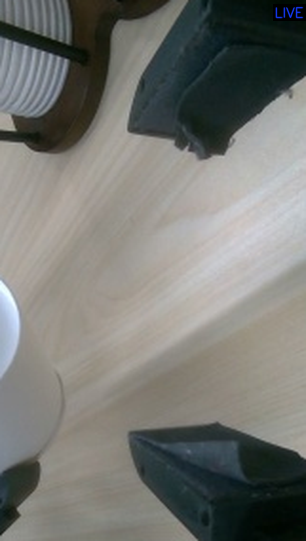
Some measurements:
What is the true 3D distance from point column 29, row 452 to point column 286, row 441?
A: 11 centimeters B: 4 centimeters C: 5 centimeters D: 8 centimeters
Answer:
A
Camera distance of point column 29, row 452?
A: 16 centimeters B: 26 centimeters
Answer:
A
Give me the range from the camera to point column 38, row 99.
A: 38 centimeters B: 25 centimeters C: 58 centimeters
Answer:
B
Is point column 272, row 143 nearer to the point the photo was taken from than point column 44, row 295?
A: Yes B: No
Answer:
A
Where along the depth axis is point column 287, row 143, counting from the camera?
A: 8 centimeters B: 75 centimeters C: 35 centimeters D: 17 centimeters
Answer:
D
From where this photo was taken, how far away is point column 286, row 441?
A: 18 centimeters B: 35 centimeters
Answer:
A
